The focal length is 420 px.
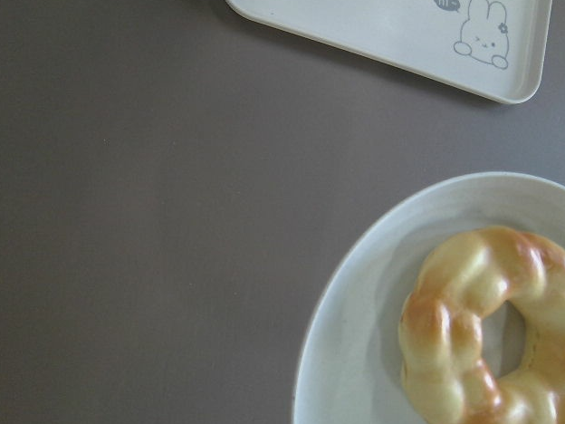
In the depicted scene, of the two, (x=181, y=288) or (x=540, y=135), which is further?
(x=540, y=135)

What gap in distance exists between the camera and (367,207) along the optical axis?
1.170 feet

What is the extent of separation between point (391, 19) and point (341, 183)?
15.3 cm

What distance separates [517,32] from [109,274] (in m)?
0.425

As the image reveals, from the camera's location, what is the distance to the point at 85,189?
0.990ft

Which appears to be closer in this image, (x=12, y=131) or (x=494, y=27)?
(x=12, y=131)

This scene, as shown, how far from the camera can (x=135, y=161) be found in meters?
0.311

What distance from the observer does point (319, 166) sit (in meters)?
0.347

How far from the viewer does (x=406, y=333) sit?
17.9 centimetres

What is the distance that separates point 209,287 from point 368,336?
0.165 meters

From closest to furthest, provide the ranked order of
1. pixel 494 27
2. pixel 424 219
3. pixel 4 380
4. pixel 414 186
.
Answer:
pixel 424 219 → pixel 4 380 → pixel 414 186 → pixel 494 27

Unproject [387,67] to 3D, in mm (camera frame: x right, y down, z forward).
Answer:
(91, -126, 367)

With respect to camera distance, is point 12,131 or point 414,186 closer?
point 12,131

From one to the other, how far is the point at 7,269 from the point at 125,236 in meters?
0.079

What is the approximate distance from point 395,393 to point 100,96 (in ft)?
0.899

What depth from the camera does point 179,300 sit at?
1.032ft

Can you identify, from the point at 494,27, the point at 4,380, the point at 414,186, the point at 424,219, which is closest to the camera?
the point at 424,219

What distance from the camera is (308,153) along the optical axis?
345mm

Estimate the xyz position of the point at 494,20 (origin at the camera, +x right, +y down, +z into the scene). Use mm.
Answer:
(201, -181, 397)

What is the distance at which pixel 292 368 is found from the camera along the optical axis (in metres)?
0.334

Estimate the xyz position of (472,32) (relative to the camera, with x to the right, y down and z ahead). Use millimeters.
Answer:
(176, -167, 389)

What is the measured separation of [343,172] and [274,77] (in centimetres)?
9.6

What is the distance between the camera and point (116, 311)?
0.994 ft
